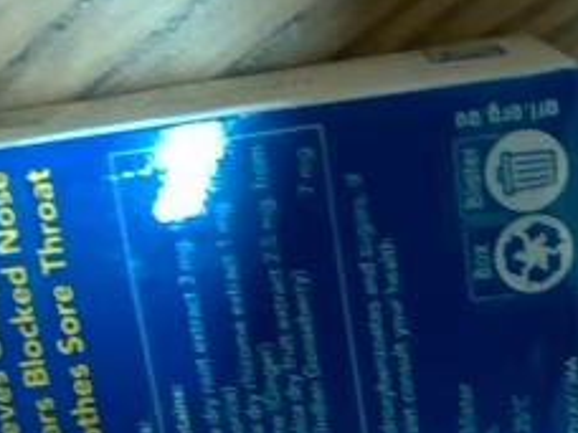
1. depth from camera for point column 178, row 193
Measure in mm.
Close to 90 mm.
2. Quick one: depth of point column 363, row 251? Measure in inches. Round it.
Looks like 4 in.
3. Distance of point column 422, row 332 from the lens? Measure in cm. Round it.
9 cm or so.
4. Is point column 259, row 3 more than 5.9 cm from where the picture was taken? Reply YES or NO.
YES
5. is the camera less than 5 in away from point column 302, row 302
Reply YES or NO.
YES
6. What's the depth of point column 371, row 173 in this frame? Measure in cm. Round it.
It's about 9 cm away.
